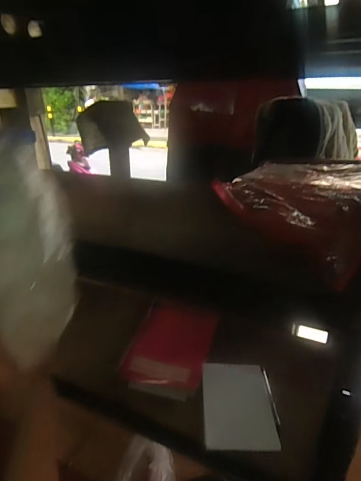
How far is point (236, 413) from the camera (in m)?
0.515
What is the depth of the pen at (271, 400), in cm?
54.3
